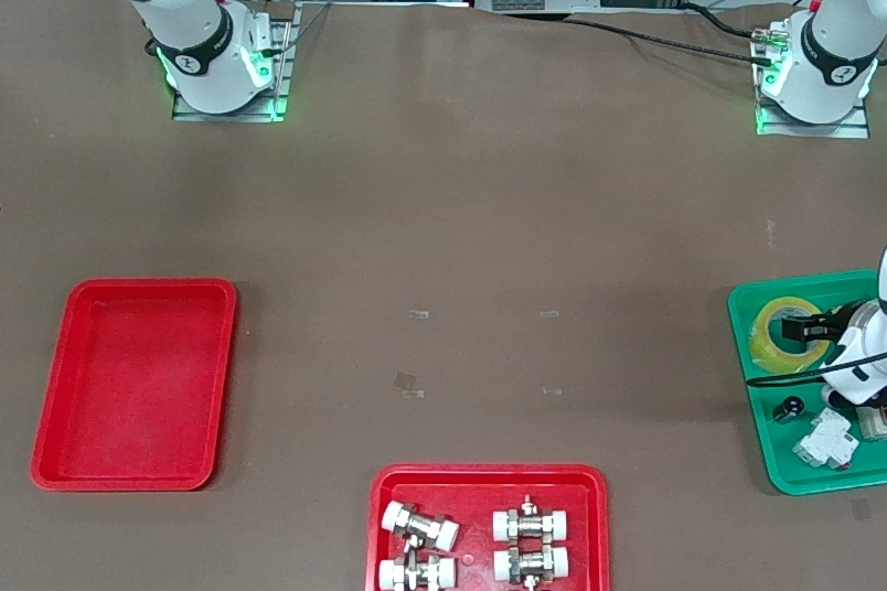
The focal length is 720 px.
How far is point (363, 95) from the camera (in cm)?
128.4
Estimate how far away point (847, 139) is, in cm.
125.4
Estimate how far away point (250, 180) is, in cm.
123.1
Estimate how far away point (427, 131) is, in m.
1.258
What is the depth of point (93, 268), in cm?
117.8
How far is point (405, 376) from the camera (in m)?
1.116
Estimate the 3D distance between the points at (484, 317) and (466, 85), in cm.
44.2
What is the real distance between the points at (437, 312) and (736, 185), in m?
0.549
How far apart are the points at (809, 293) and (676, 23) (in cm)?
57.8
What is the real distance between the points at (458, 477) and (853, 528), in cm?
57.4
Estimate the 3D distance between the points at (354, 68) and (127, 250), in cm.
50.7
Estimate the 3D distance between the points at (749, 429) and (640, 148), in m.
0.518
